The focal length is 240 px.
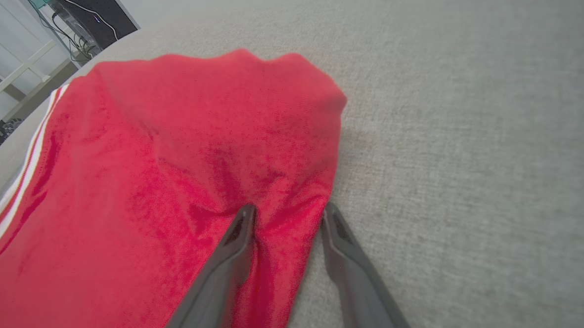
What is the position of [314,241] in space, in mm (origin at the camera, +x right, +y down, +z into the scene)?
(8, 29, 90)

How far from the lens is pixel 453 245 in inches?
2.86

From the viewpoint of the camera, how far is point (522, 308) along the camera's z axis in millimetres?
59

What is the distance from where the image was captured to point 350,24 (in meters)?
0.164

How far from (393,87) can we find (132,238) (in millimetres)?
139

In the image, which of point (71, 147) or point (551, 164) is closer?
point (551, 164)

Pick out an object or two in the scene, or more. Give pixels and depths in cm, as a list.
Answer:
- red garment [166, 165]: 10.8 cm

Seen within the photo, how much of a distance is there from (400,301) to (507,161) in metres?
0.059

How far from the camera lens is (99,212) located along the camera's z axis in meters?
0.117

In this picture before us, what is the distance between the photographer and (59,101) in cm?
15.8

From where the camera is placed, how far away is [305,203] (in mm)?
96

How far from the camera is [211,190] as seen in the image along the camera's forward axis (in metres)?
0.099

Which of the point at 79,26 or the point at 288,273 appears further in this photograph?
the point at 79,26

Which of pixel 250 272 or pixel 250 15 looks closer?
pixel 250 272

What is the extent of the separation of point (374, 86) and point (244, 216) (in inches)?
3.43

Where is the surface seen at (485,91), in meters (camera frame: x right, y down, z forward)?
(0.077, -0.029, 0.100)

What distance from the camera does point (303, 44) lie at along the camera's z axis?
17.1 centimetres

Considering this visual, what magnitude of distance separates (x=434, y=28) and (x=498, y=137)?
75 millimetres
